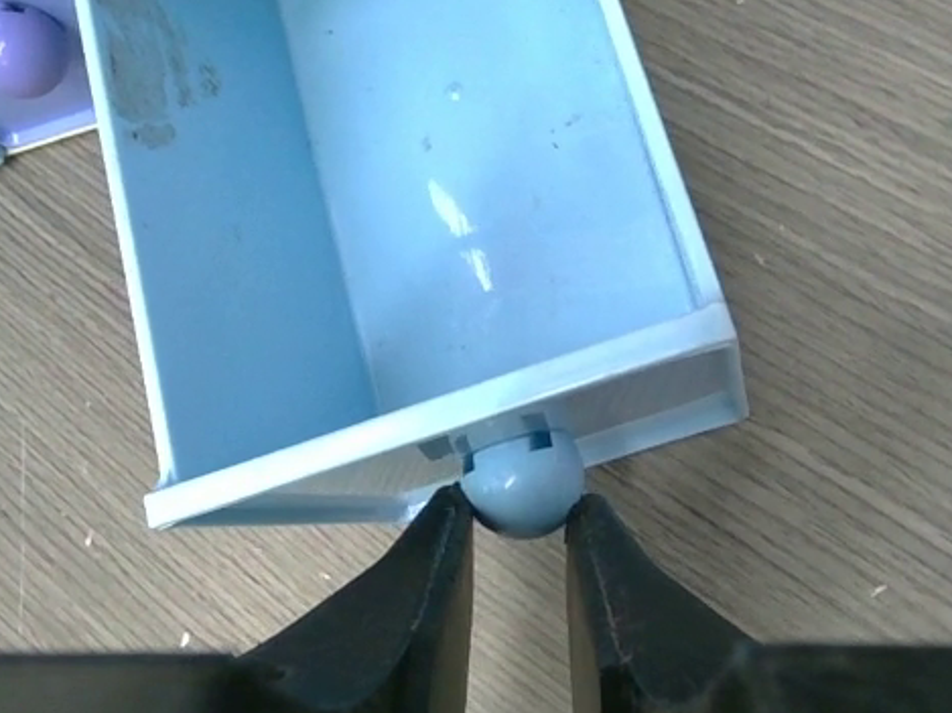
Prompt: Is the blue drawer near [423, 283] less than 140 millimeters from the gripper's fingertips? Answer yes or no.
Response: yes

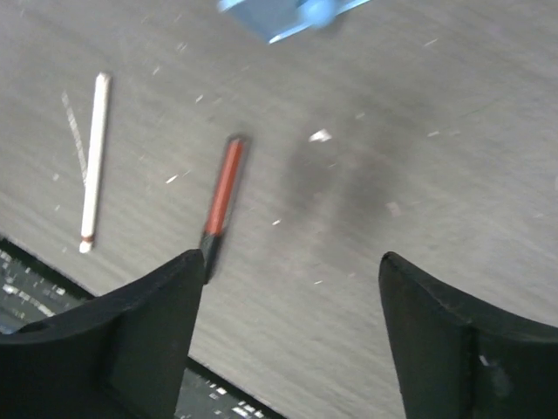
Prompt: Is the white pencil near [104, 78] less than 480 millimeters from the gripper's fingertips? Answer yes or no.
Response: yes

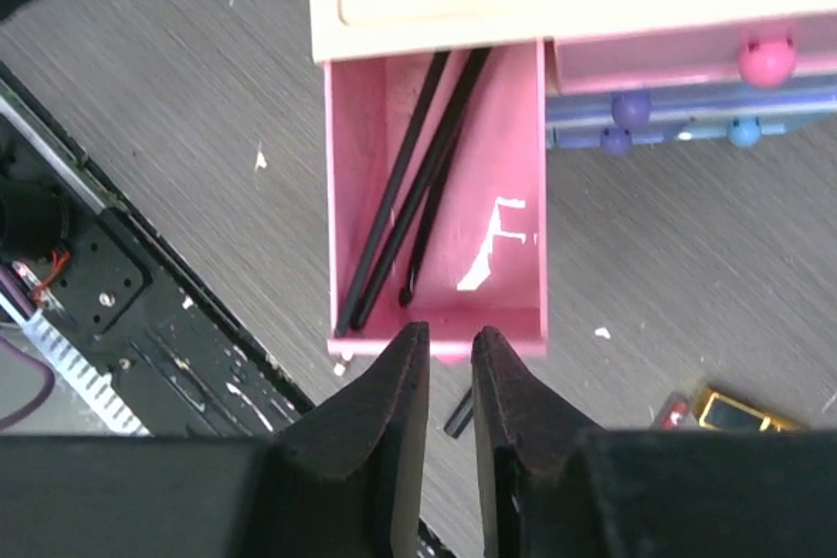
Prompt: Is the pink drawer near [481, 288] less than 200 millimeters from the gripper's fingertips? Answer yes or no.
Response: yes

